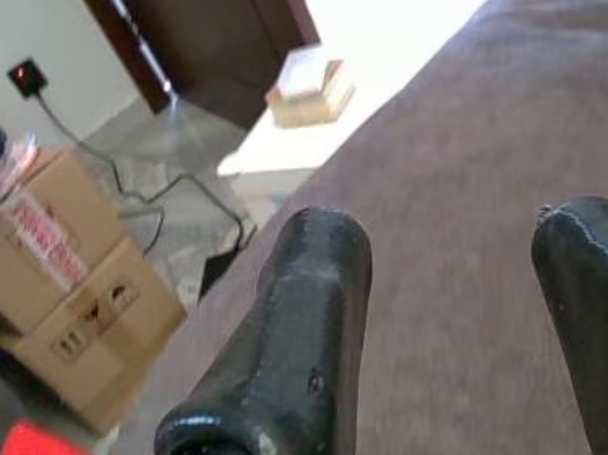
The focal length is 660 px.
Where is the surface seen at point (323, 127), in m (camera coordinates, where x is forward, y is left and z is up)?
(0.928, -0.029, 0.144)

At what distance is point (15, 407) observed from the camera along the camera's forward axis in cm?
86.9

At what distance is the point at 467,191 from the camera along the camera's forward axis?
1.163 ft

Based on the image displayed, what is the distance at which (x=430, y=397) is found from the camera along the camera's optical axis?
0.28 meters

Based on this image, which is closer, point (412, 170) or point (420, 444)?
point (420, 444)

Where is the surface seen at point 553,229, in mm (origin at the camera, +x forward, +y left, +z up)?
(93, -37, 0)

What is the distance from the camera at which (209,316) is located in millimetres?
363

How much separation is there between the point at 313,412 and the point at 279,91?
0.90m

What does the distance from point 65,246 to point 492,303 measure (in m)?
0.88

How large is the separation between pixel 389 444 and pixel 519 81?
26.5 centimetres

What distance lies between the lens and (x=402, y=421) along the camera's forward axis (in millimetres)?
278

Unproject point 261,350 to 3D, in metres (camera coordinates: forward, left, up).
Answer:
(0.065, 0.004, -0.012)

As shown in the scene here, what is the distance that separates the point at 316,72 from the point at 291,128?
0.10 meters

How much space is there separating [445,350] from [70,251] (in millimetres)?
876

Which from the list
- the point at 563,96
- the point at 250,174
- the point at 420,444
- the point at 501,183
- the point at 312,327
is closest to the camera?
the point at 312,327

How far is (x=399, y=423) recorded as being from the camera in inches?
10.94

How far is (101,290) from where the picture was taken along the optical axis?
3.612 feet

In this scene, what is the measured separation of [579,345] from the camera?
0.09m

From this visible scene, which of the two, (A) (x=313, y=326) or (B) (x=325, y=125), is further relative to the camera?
(B) (x=325, y=125)

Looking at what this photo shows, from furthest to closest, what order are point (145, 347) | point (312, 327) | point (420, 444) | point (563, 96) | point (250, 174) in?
point (145, 347) > point (250, 174) > point (563, 96) > point (420, 444) > point (312, 327)

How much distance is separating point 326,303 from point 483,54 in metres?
0.45

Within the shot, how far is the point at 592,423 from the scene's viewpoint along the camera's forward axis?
8.5cm
